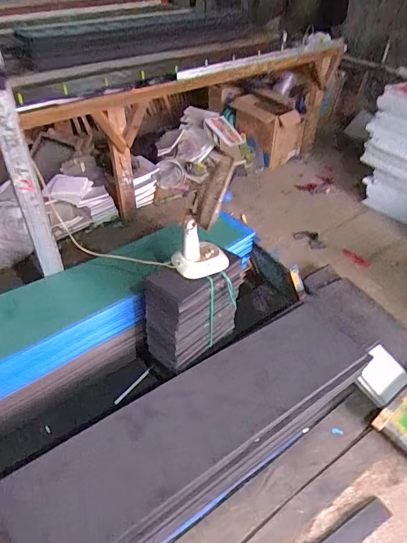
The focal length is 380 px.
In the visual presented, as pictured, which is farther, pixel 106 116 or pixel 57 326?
pixel 106 116

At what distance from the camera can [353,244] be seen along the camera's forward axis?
221.6cm

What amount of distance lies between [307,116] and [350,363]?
1731 millimetres

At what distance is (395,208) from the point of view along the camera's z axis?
221.4 cm

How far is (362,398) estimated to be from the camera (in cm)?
143.5

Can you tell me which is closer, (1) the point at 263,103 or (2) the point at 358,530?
(2) the point at 358,530

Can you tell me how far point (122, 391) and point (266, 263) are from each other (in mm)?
750

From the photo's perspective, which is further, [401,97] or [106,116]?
[401,97]

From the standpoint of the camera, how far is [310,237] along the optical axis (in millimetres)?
2134

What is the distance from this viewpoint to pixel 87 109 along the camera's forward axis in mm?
1577

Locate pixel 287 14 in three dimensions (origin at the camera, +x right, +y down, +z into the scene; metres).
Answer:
(0.516, -1.576, 2.359)

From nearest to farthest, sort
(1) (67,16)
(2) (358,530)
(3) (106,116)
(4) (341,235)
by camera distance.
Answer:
(2) (358,530), (3) (106,116), (1) (67,16), (4) (341,235)

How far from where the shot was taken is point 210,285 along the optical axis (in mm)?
1130

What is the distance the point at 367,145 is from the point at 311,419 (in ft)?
5.011

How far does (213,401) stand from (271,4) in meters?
2.394

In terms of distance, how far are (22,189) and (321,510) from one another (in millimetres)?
1345

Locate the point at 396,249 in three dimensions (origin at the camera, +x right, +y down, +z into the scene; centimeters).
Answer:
(110.5, -12.4, 219.8)

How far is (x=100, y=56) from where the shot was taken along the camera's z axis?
72.54 inches

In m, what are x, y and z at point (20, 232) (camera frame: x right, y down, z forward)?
(-0.877, -0.189, 1.841)

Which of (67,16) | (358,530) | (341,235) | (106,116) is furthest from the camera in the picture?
(341,235)

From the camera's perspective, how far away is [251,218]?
230.3cm

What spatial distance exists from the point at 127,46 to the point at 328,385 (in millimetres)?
1839

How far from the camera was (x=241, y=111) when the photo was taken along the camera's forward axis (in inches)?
93.42
